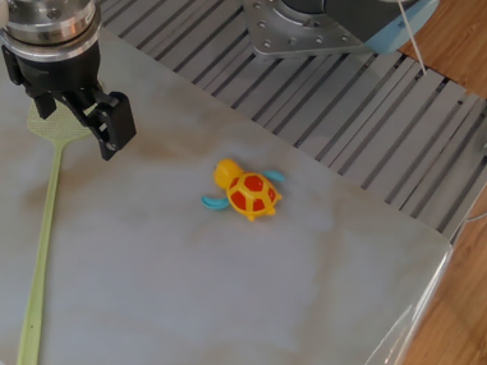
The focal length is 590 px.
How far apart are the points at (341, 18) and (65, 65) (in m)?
0.56
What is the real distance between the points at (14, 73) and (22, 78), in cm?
1.1
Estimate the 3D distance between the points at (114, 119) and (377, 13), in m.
0.50
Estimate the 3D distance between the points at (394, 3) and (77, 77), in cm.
52.0
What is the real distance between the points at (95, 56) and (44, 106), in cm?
13.9
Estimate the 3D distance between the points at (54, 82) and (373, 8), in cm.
53.3
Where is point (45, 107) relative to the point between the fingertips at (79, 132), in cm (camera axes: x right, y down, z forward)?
-3.8, -2.7, -0.1
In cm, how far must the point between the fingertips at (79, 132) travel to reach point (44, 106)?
4.7
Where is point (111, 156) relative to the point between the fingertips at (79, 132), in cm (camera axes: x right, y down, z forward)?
3.9, 2.8, -2.8
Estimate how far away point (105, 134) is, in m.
0.59
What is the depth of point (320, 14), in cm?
99.4
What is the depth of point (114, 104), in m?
0.54
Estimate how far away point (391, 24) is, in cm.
85.5
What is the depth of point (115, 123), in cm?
55.4
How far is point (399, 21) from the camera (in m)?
0.85
